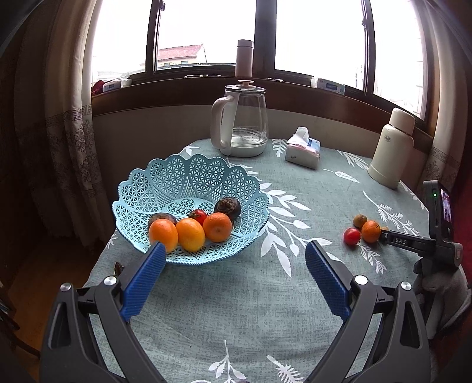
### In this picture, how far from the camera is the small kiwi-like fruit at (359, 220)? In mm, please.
276 mm

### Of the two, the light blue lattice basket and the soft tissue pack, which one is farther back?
The soft tissue pack

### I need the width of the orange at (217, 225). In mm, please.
37 mm

